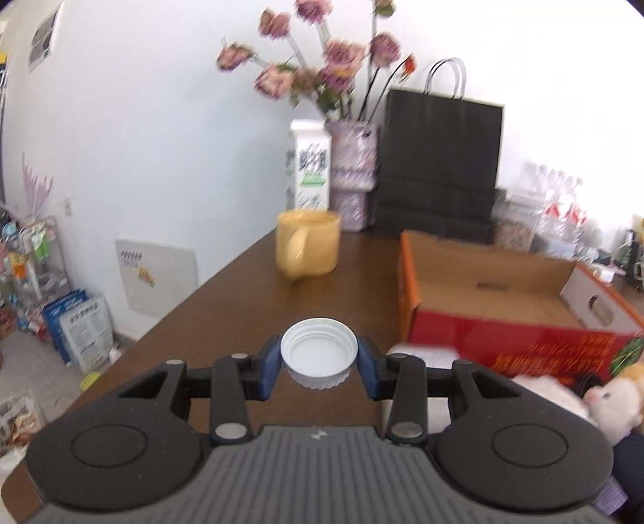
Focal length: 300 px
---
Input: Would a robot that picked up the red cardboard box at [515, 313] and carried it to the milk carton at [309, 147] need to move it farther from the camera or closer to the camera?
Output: farther
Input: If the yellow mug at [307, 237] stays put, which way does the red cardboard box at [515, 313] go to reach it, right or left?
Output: left
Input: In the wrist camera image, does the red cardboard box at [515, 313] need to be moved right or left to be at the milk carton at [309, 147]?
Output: left
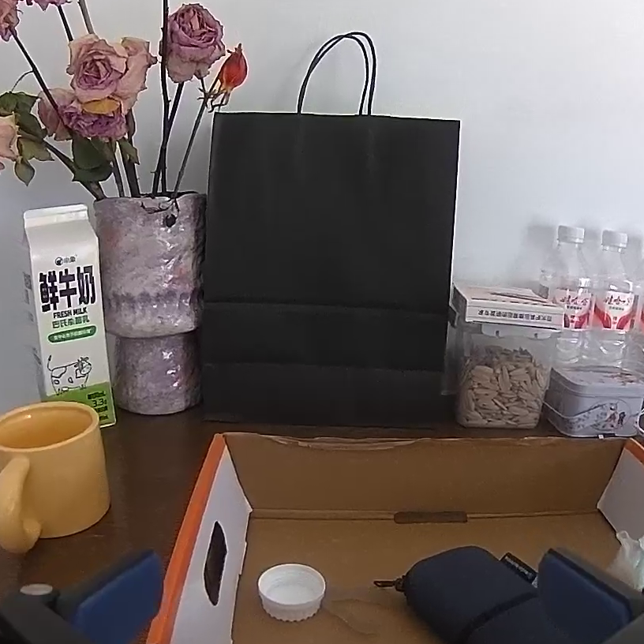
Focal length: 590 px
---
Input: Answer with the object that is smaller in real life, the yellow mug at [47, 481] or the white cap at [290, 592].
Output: the white cap
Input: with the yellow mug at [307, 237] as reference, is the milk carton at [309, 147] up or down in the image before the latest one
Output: up
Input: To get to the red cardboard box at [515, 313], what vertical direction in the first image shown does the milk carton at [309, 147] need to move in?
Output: down
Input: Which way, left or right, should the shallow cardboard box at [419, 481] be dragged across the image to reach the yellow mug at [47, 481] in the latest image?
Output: left
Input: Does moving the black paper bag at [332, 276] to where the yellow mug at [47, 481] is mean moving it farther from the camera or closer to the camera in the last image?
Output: closer
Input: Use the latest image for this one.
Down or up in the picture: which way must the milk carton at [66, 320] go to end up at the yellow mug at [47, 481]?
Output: down
